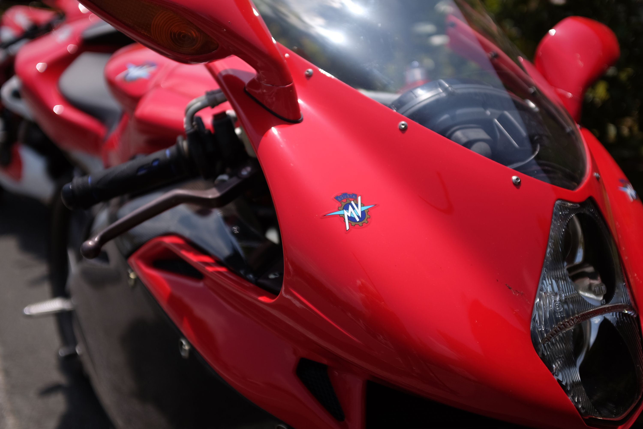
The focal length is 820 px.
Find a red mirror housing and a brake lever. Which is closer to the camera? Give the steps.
Red mirror housing: pixel (576, 58), depth ≈ 96.1 cm
Brake lever: pixel (168, 204), depth ≈ 78.1 cm
Compare the depths: 78.1 < 96.1
Answer: brake lever
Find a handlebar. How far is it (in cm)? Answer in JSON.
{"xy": [129, 177], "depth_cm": 80.1}
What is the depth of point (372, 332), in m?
0.675
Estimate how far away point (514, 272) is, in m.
0.698
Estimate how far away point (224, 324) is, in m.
0.764
